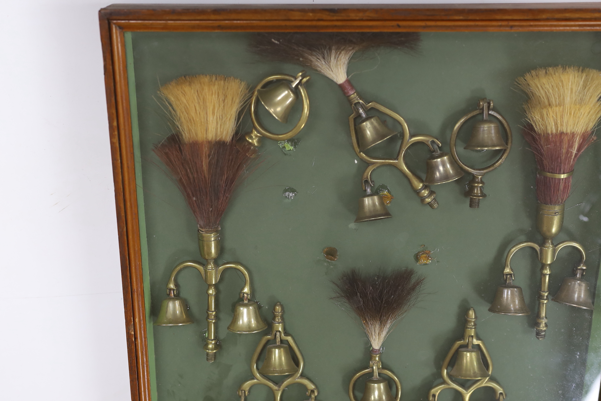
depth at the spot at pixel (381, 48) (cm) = 51.6
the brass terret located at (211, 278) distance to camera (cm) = 54.4
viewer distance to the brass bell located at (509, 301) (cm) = 53.9
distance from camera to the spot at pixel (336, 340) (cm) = 56.5
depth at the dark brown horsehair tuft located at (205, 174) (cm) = 52.4
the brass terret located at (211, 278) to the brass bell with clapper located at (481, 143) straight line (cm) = 30.2
